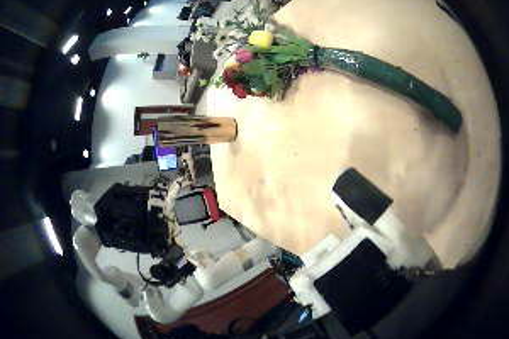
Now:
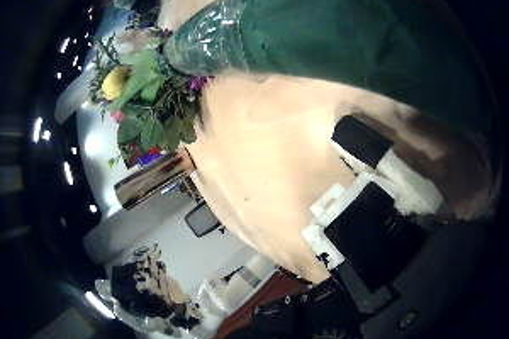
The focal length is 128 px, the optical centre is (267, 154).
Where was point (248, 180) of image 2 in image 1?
[312, 132]
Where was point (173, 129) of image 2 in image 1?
[278, 85]
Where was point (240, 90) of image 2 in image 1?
[332, 81]
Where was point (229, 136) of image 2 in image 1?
[311, 103]
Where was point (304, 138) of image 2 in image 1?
[359, 104]
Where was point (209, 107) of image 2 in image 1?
[301, 85]
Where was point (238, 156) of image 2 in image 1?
[312, 115]
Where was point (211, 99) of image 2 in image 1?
[306, 81]
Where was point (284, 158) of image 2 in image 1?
[346, 113]
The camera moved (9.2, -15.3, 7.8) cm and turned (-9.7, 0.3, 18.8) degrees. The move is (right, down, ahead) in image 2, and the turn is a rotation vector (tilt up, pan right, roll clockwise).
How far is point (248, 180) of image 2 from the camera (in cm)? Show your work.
Match in image 1: (312, 132)
Lens distortion: small
Without the rotation = (312, 132) rotated by (9.7, -0.3, -18.8) degrees = (300, 95)
Parallax in y = 95 − 180 = -85 px
Pixels from centre = 95 − 154 = -59 px
Depth = (focal length × move down − pixels from centre × move ahead) / parallax = (128 × (-15.3) − (-59) × 7.8) / (-85) = (-1958.4 − (-460.2)) / (-85) = -1498.2 / (-85) = 17.6 cm
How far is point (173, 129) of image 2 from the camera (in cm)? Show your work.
Match in image 1: (278, 85)
Lens distortion: too large to triangulate
Depth ≈ 14.6 cm
